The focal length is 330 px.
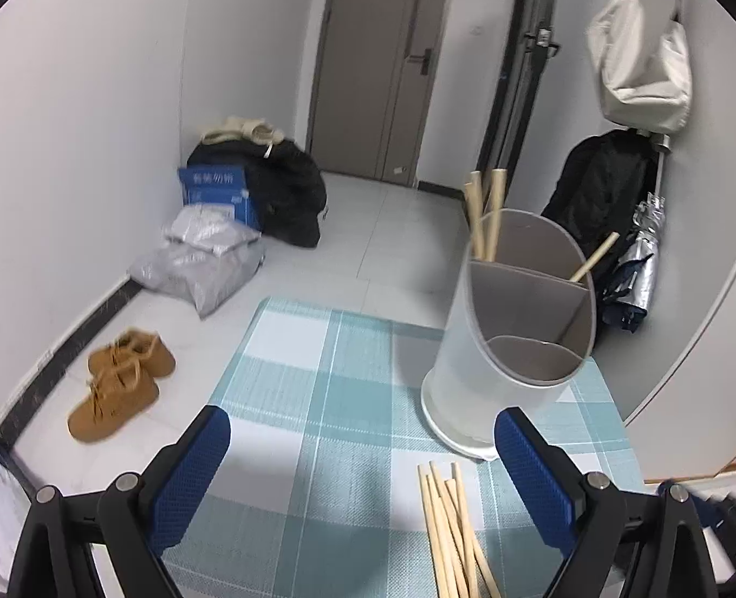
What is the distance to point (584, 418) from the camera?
0.29m

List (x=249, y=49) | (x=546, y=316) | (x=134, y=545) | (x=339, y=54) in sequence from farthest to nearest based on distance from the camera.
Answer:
(x=339, y=54)
(x=249, y=49)
(x=546, y=316)
(x=134, y=545)

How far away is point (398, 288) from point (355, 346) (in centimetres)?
90.8

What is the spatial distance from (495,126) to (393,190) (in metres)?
0.87

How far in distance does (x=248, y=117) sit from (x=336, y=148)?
97.1 cm

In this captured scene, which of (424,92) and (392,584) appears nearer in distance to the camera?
(392,584)

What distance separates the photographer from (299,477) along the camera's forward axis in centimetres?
21.3

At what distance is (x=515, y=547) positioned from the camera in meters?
0.18

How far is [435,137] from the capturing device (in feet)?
7.18

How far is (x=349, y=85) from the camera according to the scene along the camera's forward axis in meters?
2.06

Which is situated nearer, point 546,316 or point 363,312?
point 546,316

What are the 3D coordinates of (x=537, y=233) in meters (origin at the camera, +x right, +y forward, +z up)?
(0.136, 0.240, 0.054)

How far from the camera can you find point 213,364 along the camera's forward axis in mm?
794

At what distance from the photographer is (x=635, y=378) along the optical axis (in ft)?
1.30

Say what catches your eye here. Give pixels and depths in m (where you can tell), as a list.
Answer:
- teal checked tablecloth (318, 439): 0.243 m
- white utensil holder (502, 347): 0.204 m
- blue box (215, 190): 1.104 m
- curved white wall (714, 342)
- dark coat (605, 190): 0.387 m

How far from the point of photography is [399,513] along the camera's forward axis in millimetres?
201

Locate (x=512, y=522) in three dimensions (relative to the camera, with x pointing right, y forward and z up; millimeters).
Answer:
(114, 198, -170)

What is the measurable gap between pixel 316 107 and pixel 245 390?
245.7 cm
